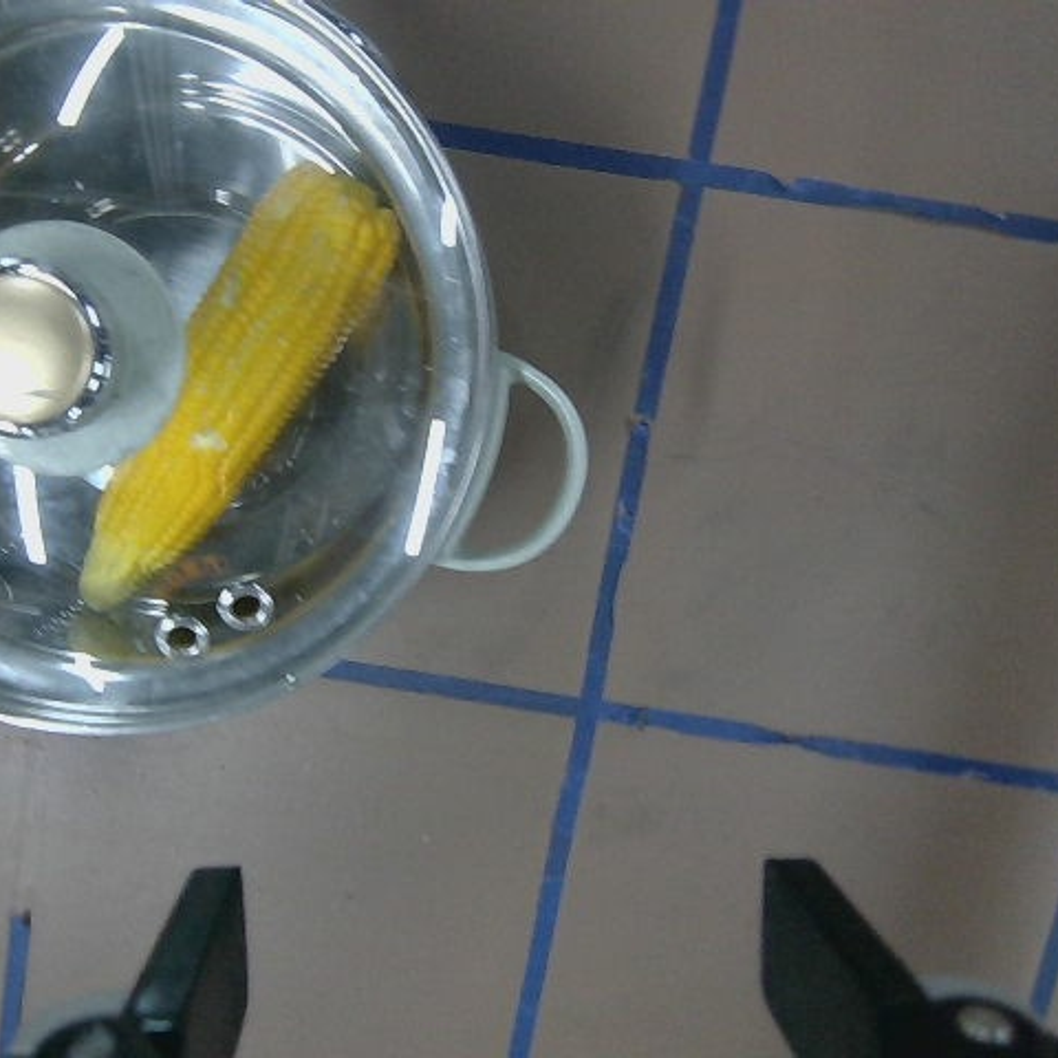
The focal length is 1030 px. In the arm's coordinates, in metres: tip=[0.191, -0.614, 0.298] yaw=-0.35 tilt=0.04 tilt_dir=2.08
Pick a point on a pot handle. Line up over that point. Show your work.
Pot handle: at (519, 373)
Spot straight below the gripper: (471, 599)
Offset right in the picture: about 0.014 m
Offset up in the picture: about 0.092 m
Picture right, in the arm's axes = (cos(yaw), sin(yaw)) = (cos(-0.35), sin(-0.35)) = (0.939, -0.343)
Picture up, in the arm's axes = (-sin(yaw), cos(yaw)) = (0.343, 0.939)
Move = offset right * picture right + offset up * picture up = 0.014 * (0.939, -0.343) + 0.092 * (0.343, 0.939) = (0.045, 0.082) m
Target = tip + move = (0.191, -0.614) + (0.045, 0.082) = (0.236, -0.532) m
Distance to move = sqrt(0.045^2 + 0.082^2) = 0.094 m
Lined up before the move (within 0.02 m)? 0.094 >= 0.02, so no
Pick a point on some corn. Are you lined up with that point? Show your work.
Corn: at (303, 274)
Spot straight below the gripper: (471, 599)
Offset right in the picture: about -0.055 m
Offset up in the picture: about 0.128 m
Picture right, in the arm's axes = (cos(yaw), sin(yaw)) = (cos(-0.35), sin(-0.35)) = (0.939, -0.343)
Picture up, in the arm's axes = (-sin(yaw), cos(yaw)) = (0.343, 0.939)
Move = offset right * picture right + offset up * picture up = -0.055 * (0.939, -0.343) + 0.128 * (0.343, 0.939) = (-0.008, 0.139) m
Target = tip + move = (0.191, -0.614) + (-0.008, 0.139) = (0.183, -0.475) m
Distance to move = sqrt((-0.008)^2 + 0.139^2) = 0.139 m
Lined up (within 0.02 m)? 0.139 >= 0.02, so no
